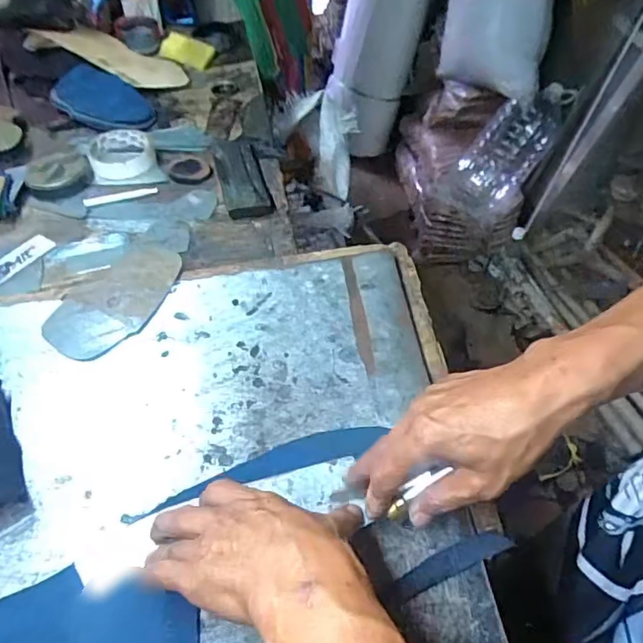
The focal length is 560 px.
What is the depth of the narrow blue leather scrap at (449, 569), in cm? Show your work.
Endpoints: (388, 596), (505, 535)
Actual size: about 9.2 cm
Size in the image = sqrt((505 - 388)^2 + (596 - 535)^2) = 132 px
Distance from the camera = focal length * actual size / size in the image = 560 * 9.2 / 132 = 39.0 cm
